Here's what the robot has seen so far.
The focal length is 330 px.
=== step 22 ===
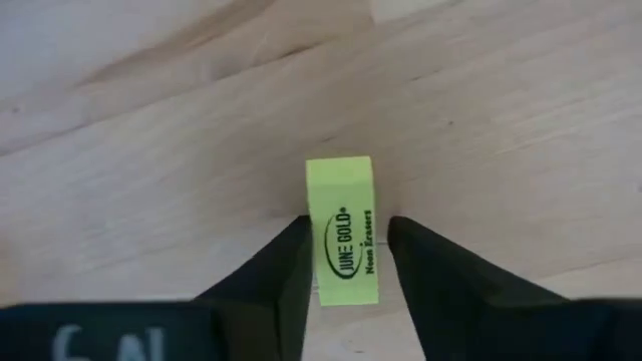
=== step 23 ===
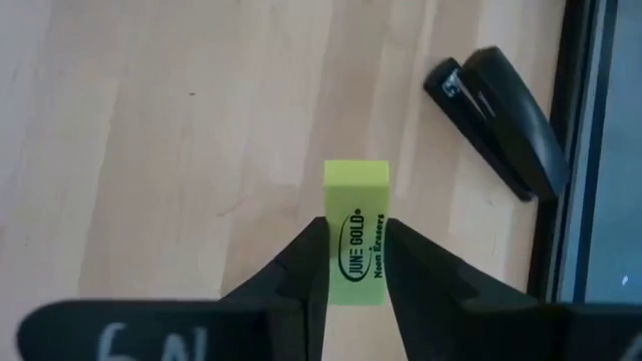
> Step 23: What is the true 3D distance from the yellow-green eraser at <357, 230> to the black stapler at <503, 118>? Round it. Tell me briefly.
Straight line: 21 cm.
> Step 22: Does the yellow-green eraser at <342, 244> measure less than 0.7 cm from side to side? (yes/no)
no
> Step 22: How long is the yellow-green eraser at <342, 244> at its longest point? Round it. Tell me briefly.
4 cm end to end.
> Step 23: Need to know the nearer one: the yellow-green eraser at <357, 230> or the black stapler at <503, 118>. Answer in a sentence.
Pretty sure it's the yellow-green eraser.
